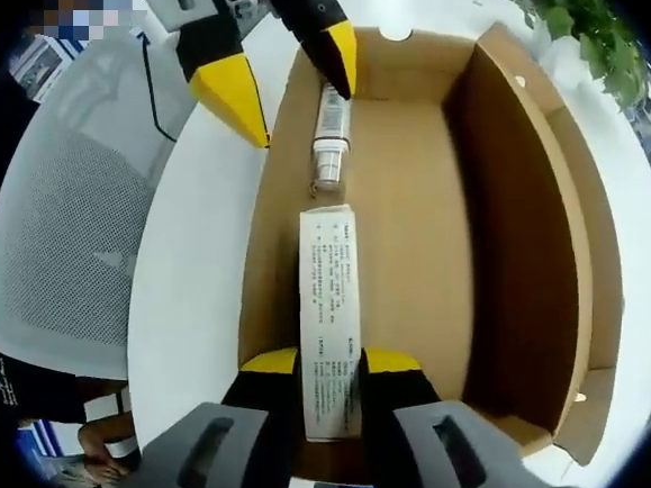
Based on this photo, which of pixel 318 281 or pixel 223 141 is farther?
pixel 223 141

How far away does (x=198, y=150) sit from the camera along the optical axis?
238mm

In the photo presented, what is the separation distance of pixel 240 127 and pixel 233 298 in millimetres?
138

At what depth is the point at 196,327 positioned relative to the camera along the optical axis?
17.7 cm

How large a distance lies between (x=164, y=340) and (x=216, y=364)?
67mm

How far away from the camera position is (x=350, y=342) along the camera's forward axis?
0.329 feet

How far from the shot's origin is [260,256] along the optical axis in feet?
0.323

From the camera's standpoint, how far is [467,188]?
17.2 cm

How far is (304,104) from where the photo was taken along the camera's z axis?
14.9cm

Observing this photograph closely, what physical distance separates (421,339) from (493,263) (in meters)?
0.078

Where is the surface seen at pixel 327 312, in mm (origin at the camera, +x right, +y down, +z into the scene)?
(1, 31, 105)

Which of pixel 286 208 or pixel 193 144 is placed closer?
pixel 286 208

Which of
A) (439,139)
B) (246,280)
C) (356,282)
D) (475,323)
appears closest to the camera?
(246,280)

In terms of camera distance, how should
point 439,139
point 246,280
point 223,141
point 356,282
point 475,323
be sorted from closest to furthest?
1. point 246,280
2. point 356,282
3. point 475,323
4. point 439,139
5. point 223,141

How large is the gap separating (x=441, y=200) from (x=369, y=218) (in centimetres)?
6.2

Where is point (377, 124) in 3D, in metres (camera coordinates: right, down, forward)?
(0.049, -0.115, 0.203)

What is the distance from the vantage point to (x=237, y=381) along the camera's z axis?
0.234 feet

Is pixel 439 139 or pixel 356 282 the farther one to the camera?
pixel 439 139

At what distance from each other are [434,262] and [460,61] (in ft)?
0.620

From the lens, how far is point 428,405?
5.5cm

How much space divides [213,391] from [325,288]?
15.3 centimetres

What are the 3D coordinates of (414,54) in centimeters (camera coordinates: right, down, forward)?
(7.9, -17.0, 15.0)

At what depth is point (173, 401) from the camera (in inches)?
6.25
